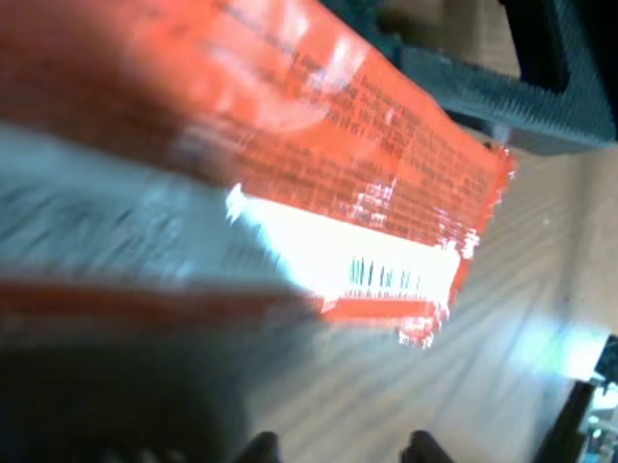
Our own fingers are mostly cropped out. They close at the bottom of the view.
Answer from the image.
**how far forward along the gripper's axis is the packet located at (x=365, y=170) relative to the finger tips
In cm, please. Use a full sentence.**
Projected onto the approach axis, the distance from the fingertips to the packet located at (x=365, y=170) comes to 3.0 cm.

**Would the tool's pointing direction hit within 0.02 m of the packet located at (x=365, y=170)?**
no

